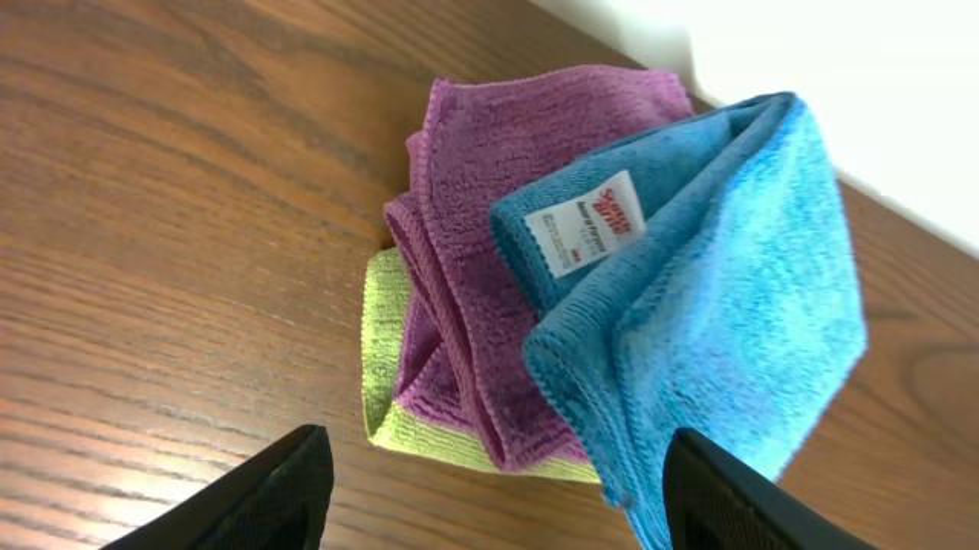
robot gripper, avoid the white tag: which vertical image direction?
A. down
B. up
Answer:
A. down
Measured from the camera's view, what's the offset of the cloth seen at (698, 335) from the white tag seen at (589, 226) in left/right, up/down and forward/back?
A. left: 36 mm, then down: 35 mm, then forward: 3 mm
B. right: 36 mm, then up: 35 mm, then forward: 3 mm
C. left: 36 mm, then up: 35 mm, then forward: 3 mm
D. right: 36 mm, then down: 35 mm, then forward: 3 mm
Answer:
D. right: 36 mm, then down: 35 mm, then forward: 3 mm
